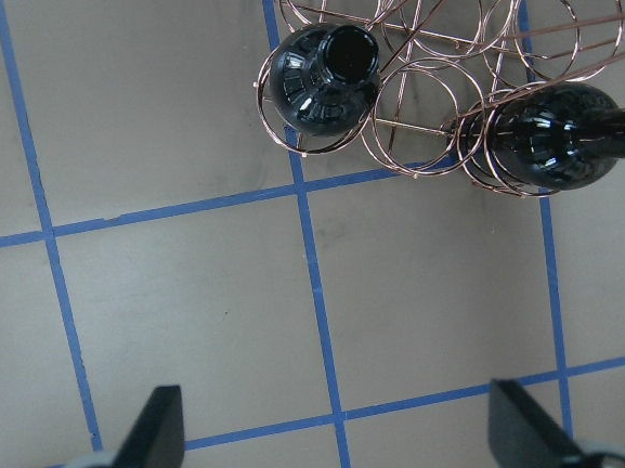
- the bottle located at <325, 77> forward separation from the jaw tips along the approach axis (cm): 8.2
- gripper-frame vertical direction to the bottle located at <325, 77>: up
